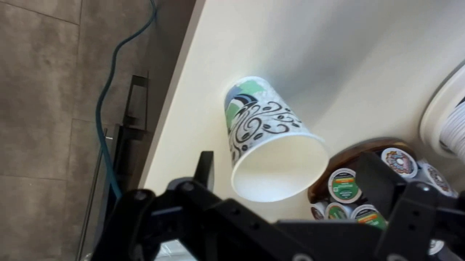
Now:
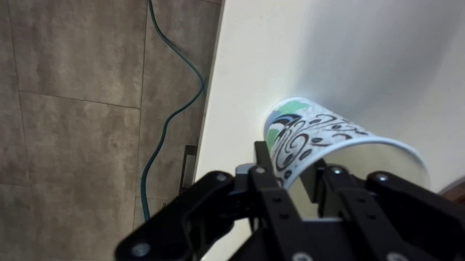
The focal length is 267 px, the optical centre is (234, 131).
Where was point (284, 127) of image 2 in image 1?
[243, 106]
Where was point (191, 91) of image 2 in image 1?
[140, 14]
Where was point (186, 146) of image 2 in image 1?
[134, 76]
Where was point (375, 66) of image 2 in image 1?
[317, 60]
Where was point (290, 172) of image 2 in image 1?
[246, 146]
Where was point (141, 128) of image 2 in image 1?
[80, 47]
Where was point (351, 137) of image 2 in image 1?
[288, 129]
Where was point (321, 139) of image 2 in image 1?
[269, 126]
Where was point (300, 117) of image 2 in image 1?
[256, 101]
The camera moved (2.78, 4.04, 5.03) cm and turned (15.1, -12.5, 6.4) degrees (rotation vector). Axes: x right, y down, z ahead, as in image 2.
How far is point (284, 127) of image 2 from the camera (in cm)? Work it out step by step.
Match in image 1: (243, 106)
Lens distortion: small
Corrected for the turn = (243, 106) rotated by (-15.1, 12.5, -6.4) degrees = (304, 173)
Parallax in y = 173 − 127 = 46 px
Pixels from centre = 173 − 131 = 42 px
Depth = (focal length × move down − pixels from centre × move ahead) / parallax = (267 × 4.04 − 42 × 5.03) / 46 = (1078.68 − 211.26) / 46 = 867.42 / 46 = 18.9 cm
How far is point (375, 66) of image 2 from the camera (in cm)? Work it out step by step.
Match in image 1: (317, 60)
Lens distortion: small
Corrected for the turn = (317, 60) rotated by (-15.1, 12.5, -6.4) degrees = (377, 116)
Parallax in y = 116 − 66 = 50 px
Pixels from centre = 116 − 131 = -15 px
Depth = (focal length × move down − pixels from centre × move ahead) / parallax = (267 × 4.04 − (-15) × 5.03) / 50 = (1078.68 − (-75.45)) / 50 = 1154.13 / 50 = 23.1 cm
